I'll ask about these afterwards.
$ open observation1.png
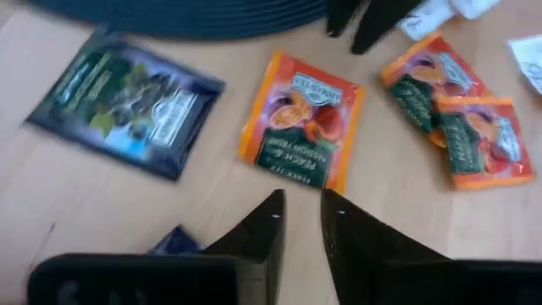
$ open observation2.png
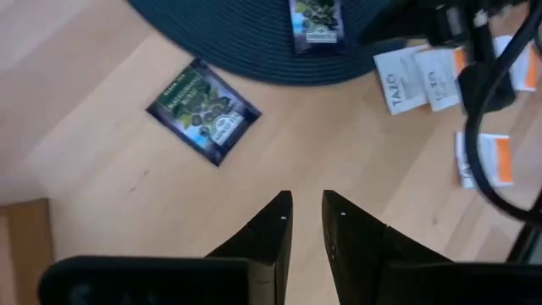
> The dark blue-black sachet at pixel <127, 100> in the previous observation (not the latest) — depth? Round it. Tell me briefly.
0.14 m.
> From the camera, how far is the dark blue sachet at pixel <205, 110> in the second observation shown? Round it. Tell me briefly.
About 0.24 m from the camera.
